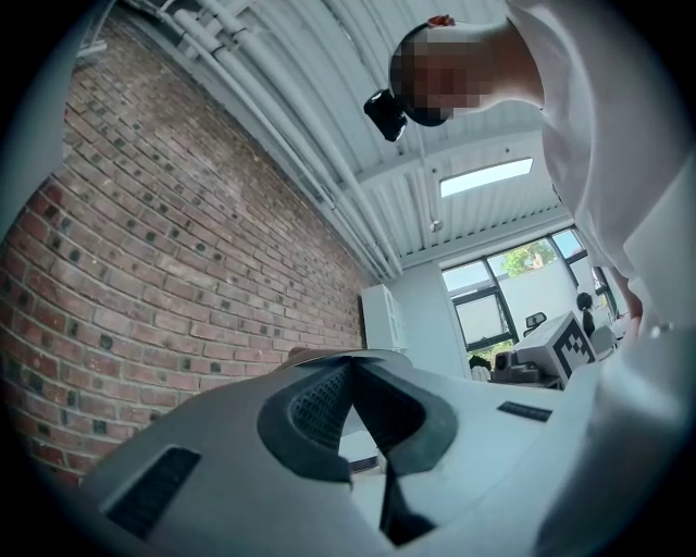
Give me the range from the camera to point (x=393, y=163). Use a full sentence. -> From where the picture was taken, point (x=393, y=163) is about 4.7 ft away.
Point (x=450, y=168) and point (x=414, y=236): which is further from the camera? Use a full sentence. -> Comparing how far point (x=450, y=168) and point (x=414, y=236) are from the camera, the farther is point (x=414, y=236).
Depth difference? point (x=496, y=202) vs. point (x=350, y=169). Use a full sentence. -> Compared with point (x=350, y=169), point (x=496, y=202) is farther from the lens by 1.2 ft.
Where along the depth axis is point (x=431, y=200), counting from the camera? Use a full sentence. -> The distance from the camera to point (x=431, y=200) is 6.4 ft.
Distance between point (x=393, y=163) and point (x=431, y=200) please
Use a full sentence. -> The distance of point (x=393, y=163) from point (x=431, y=200) is about 2.7 ft.
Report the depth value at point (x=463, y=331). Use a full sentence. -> The camera is separated from point (x=463, y=331) by 7.9 ft.
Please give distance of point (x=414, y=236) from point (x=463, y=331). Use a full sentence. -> The vector from point (x=414, y=236) to point (x=463, y=331) has a length of 6.0 ft.
